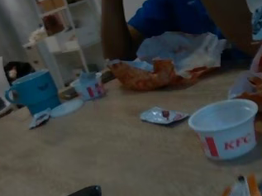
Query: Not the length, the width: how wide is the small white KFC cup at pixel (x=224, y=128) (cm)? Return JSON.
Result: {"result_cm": 5.5}
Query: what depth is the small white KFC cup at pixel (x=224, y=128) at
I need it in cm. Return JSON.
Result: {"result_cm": 30.7}
